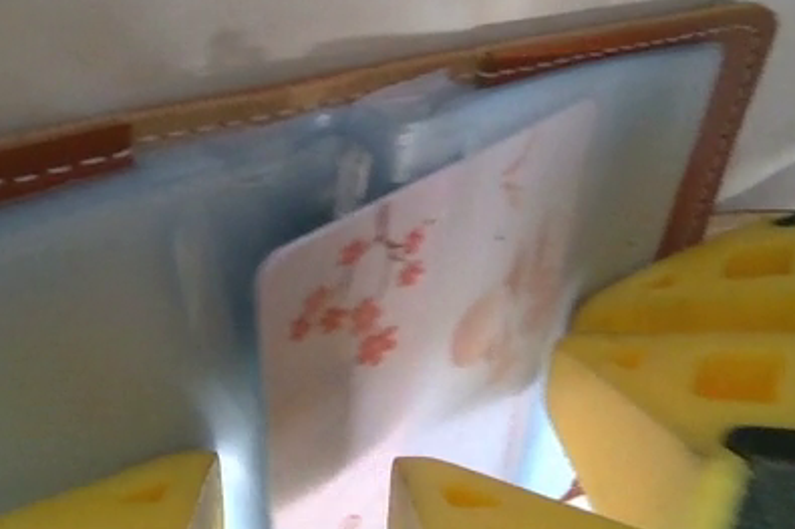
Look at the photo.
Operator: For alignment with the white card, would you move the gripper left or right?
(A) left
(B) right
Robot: (B)
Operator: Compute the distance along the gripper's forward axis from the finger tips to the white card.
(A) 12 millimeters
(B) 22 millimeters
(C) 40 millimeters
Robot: (A)
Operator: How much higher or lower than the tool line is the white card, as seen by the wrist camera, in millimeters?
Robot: 17 millimeters up
